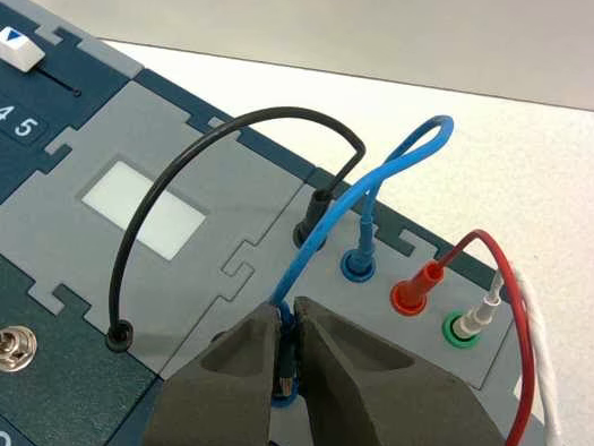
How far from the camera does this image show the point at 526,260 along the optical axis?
11.85 inches

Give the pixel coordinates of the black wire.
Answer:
(246, 119)

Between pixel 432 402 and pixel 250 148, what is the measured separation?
0.16 m

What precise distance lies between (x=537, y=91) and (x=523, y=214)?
0.10 m

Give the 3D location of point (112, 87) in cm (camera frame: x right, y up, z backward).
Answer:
(-8.8, 6.5, -22.4)

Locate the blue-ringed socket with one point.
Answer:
(283, 397)

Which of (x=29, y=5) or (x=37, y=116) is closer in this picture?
(x=37, y=116)

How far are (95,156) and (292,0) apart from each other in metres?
0.17

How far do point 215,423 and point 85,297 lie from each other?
130 mm

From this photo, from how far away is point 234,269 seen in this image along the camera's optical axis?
19.0 cm

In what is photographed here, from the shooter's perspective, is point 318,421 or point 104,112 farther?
point 104,112

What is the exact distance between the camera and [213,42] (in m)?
0.34

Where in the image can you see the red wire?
[519, 316]

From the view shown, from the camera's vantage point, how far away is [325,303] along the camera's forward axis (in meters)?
0.19

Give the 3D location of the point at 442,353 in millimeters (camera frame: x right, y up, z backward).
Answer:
(54, -49, -184)

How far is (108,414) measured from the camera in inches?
6.40

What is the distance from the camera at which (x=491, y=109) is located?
1.151 ft

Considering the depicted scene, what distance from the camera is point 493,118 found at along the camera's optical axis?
1.138 ft

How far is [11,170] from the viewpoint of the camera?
0.657ft
